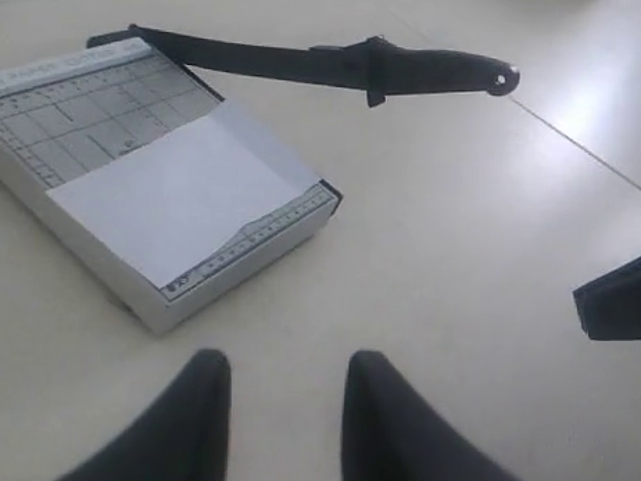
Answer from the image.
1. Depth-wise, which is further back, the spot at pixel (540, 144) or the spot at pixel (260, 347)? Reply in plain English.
The spot at pixel (540, 144), I'd say.
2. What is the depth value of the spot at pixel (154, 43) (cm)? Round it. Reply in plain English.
57 centimetres, roughly.
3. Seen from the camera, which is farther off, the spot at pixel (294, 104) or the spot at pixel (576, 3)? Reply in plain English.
The spot at pixel (576, 3) sits farther back.
